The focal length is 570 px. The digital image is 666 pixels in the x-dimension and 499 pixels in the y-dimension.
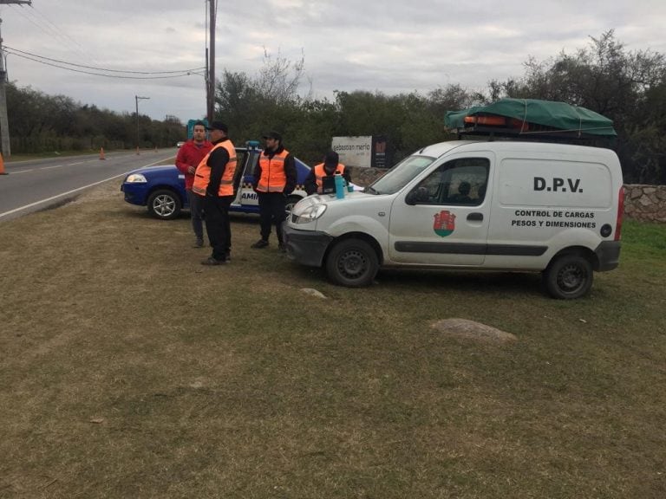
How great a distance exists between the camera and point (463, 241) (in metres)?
6.57

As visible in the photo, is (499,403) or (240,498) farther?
(499,403)

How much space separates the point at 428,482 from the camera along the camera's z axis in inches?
116

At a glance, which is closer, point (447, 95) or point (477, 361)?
point (477, 361)

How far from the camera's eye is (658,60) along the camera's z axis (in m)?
19.6

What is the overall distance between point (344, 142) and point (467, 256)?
45.7 feet

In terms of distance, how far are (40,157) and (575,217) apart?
44768 mm

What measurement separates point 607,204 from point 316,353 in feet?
13.9

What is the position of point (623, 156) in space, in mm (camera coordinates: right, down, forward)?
(8766, -2817, 17141)

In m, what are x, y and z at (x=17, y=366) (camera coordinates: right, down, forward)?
(-2.22, 0.83, 3.99)

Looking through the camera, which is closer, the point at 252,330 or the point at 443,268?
the point at 252,330

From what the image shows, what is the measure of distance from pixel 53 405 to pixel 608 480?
3.26 metres

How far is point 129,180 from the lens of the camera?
10828 mm

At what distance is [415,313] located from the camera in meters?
5.82

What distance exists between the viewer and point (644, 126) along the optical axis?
1816 centimetres

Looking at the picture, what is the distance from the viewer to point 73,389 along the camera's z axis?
3719mm

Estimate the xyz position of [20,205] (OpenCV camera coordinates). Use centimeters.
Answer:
(-689, -96, 1249)

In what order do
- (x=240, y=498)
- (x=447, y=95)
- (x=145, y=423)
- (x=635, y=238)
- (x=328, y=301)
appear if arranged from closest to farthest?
(x=240, y=498) < (x=145, y=423) < (x=328, y=301) < (x=635, y=238) < (x=447, y=95)

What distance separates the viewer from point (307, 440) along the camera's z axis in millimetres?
3283

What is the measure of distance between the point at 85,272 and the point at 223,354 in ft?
9.84

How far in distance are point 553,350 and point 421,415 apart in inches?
76.6

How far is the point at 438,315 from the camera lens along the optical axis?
5.80m

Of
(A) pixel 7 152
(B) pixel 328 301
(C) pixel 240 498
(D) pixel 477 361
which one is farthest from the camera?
(A) pixel 7 152
